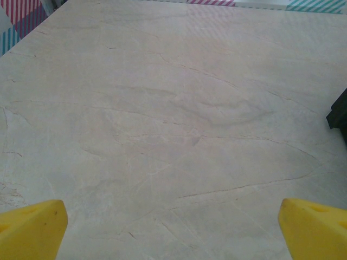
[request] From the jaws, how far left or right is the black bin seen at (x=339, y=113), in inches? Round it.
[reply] Right 6 in
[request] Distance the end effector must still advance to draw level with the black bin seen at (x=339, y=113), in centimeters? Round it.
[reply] Roughly 10 cm
